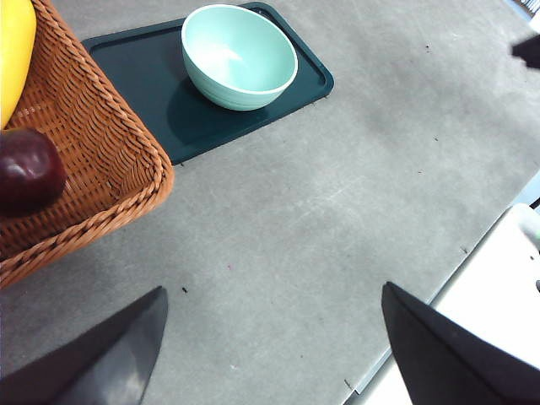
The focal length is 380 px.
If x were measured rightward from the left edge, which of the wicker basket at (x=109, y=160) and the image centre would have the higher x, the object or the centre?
The centre.

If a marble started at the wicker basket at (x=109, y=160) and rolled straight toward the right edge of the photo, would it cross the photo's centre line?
Yes.

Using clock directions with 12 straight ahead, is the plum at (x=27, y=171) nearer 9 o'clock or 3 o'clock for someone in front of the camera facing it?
3 o'clock.

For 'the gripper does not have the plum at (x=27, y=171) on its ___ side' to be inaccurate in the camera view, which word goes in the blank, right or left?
Left.

